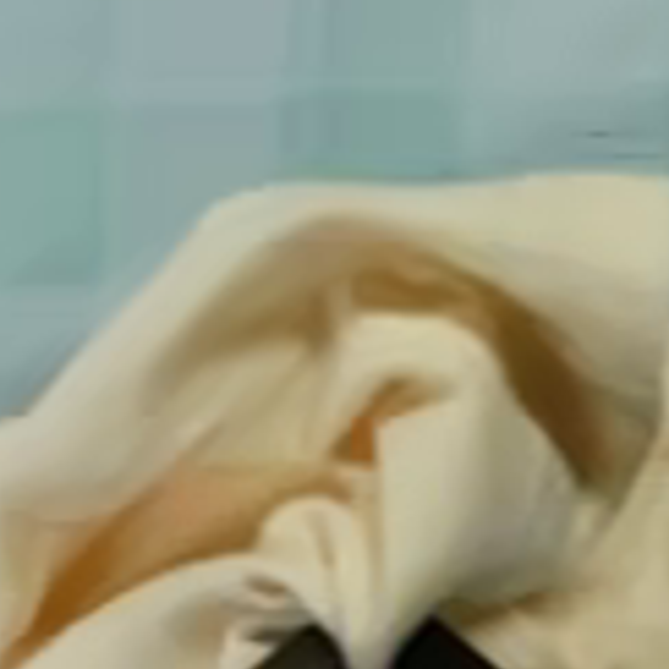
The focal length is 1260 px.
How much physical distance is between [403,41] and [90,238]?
78mm

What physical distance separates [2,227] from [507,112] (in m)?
0.113

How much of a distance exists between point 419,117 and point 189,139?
0.164 feet

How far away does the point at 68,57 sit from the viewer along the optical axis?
0.908 ft

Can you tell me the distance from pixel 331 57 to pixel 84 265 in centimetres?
6.9

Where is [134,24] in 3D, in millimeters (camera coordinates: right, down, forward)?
(-42, -66, 272)

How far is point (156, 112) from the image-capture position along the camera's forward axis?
269mm

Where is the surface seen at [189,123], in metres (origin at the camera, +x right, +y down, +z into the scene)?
(-0.030, -0.044, 0.266)

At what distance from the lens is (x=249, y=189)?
26.0 cm

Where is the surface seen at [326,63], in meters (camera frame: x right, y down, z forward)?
(-0.002, -0.055, 0.257)

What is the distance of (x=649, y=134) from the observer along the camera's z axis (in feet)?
0.768

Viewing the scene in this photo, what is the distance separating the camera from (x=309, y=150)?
25.7 cm

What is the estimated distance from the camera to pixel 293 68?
259 mm

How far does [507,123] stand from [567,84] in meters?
0.013

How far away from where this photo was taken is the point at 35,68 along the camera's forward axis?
279 mm

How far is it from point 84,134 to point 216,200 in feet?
0.114

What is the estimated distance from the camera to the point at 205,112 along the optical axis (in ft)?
0.870

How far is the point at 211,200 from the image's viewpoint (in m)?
0.263
